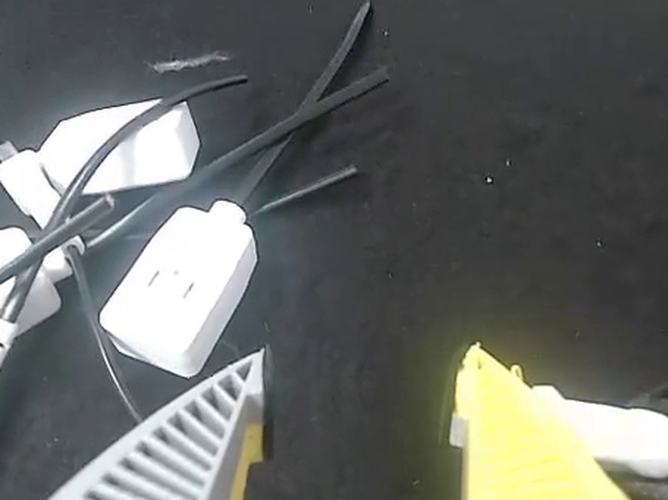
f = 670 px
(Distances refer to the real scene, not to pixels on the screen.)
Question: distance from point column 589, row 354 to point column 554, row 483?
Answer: 12.9 cm

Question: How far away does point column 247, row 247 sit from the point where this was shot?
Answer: 21.0 cm

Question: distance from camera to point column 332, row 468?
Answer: 18.8 cm

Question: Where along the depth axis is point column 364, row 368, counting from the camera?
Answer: 20.3 cm

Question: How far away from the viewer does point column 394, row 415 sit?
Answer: 19.5 cm

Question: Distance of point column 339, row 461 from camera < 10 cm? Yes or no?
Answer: no

